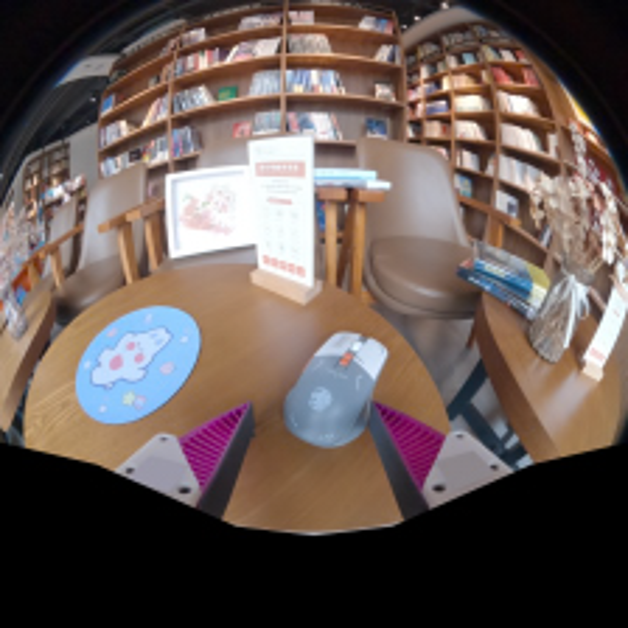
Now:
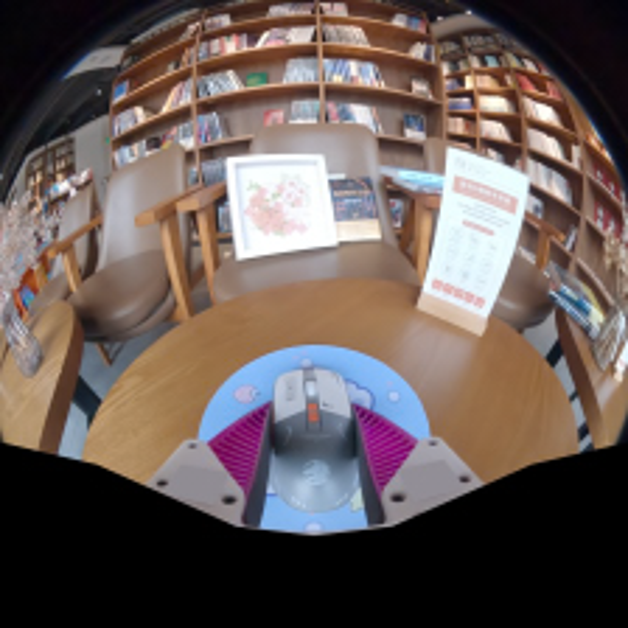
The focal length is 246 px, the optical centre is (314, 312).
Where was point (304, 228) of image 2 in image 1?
[228, 230]
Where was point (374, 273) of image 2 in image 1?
hidden
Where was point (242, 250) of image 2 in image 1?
[173, 251]
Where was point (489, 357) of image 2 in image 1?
[300, 322]
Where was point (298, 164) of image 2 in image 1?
[226, 174]
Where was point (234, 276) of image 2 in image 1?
[164, 271]
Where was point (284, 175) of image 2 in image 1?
[214, 185]
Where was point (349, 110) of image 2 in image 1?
[310, 119]
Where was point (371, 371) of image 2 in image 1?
[181, 323]
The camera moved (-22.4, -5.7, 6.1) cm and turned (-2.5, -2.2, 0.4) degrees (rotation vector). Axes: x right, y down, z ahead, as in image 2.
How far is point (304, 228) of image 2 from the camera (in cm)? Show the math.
In image 1: (228, 230)
Lens distortion: too large to triangulate
Estimated depth ≈ 66.1 cm
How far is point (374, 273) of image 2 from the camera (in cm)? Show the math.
In image 1: hidden, so can't triangulate
Estimated depth ≈ 56.5 cm
